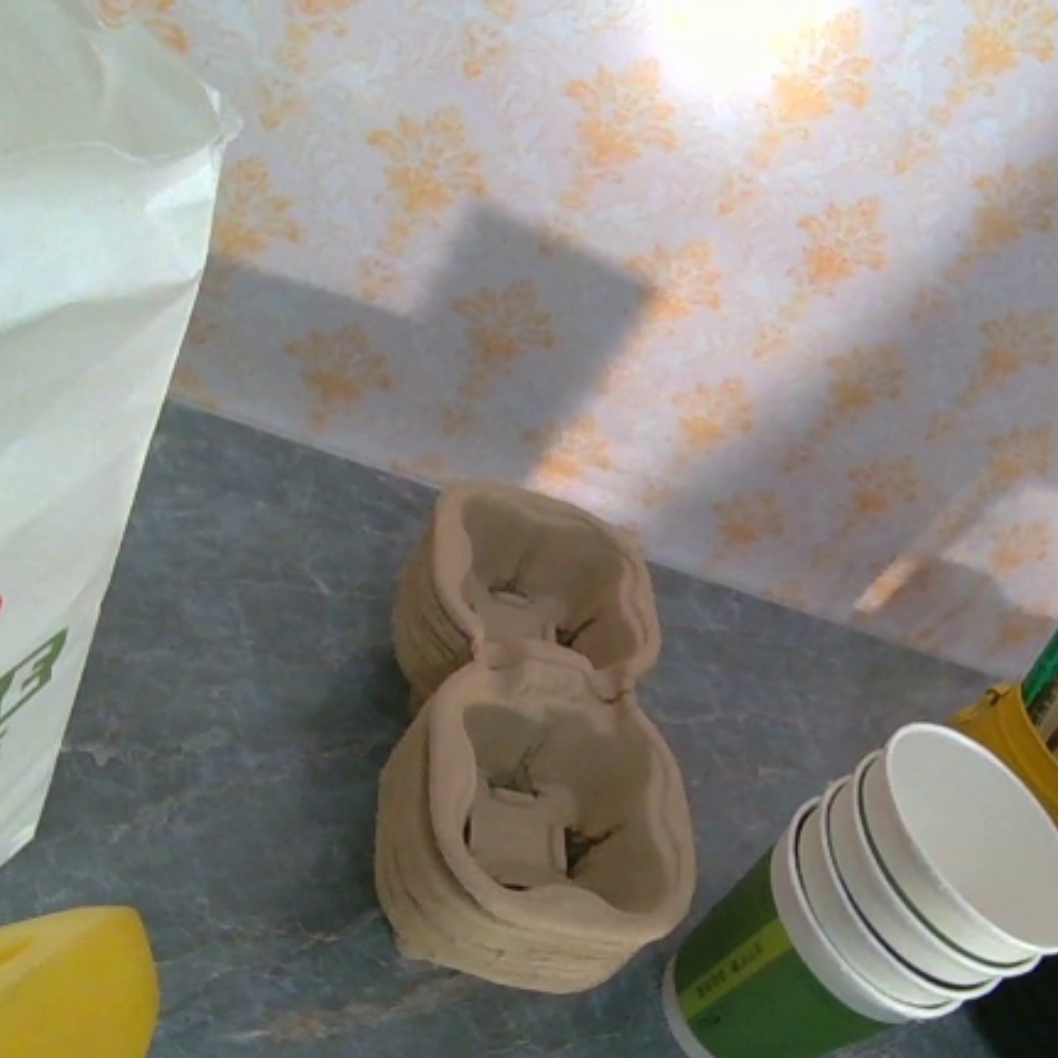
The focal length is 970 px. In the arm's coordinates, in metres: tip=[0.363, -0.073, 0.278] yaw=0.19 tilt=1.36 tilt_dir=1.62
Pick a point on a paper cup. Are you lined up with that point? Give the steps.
Paper cup: pixel (968, 840)
Going straight down, the gripper lands: below the picture
Error right in the picture ≈ 0.206 m
Error up in the picture ≈ 0.151 m
Picture right, in the arm's axes = (cos(yaw), sin(yaw)) = (cos(0.19), sin(0.19)) = (0.982, 0.189)
Picture up, in the arm's axes = (-sin(yaw), cos(yaw)) = (-0.189, 0.982)
Move = error right · picture right + error up · picture up = 0.206 · (0.982, 0.189) + 0.151 · (-0.189, 0.982) = (0.174, 0.187) m
Target = tip + move = (0.363, -0.073) + (0.174, 0.187) = (0.537, 0.114) m
Length of the move = √(0.174² + 0.187²) = 0.255 m
Lined up (within 0.02 m)? 0.255 ≥ 0.02, so no
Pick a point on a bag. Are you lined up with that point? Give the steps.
Bag: pixel (28, 158)
Going straight down, the gripper lands: below the picture
Error right in the picture ≈ -0.097 m
Error up in the picture ≈ 0.096 m
Picture right, in the arm's axes = (cos(yaw), sin(yaw)) = (cos(0.19), sin(0.19)) = (0.982, 0.189)
Picture up, in the arm's axes = (-sin(yaw), cos(yaw)) = (-0.189, 0.982)
Move = error right · picture right + error up · picture up = -0.097 · (0.982, 0.189) + 0.096 · (-0.189, 0.982) = (-0.113, 0.076) m
Target = tip + move = (0.363, -0.073) + (-0.113, 0.076) = (0.250, 0.003) m
Length of the move = √((-0.113)² + 0.076²) = 0.136 m
Lined up (within 0.02 m)? 0.136 ≥ 0.02, so no
